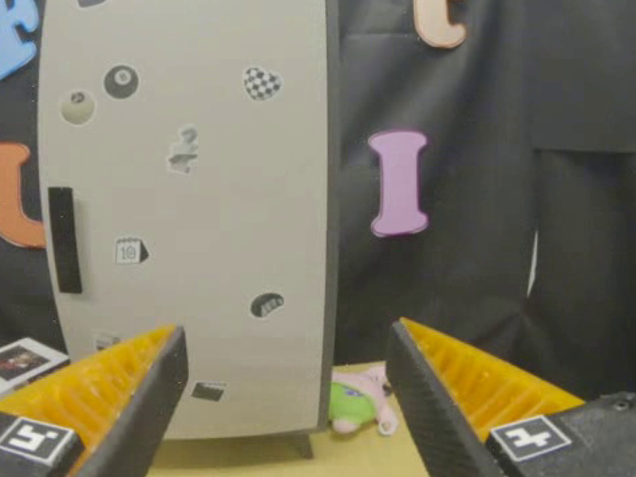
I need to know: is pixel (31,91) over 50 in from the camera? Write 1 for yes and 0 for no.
0

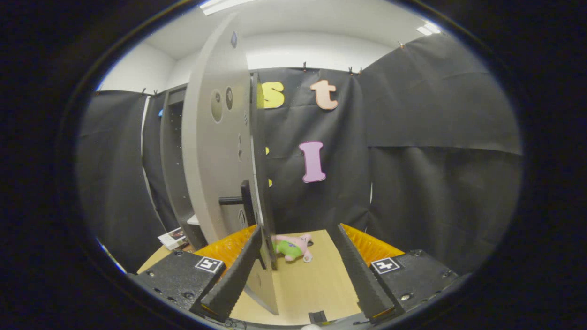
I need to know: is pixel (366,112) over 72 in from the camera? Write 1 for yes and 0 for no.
0

